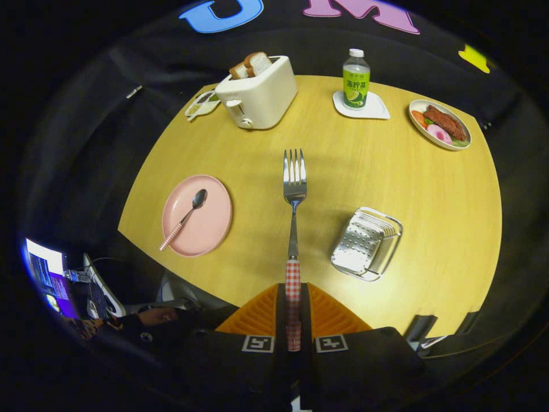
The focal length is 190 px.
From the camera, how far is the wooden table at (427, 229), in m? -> 0.264 m.
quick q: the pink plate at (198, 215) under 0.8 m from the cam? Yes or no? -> Yes.
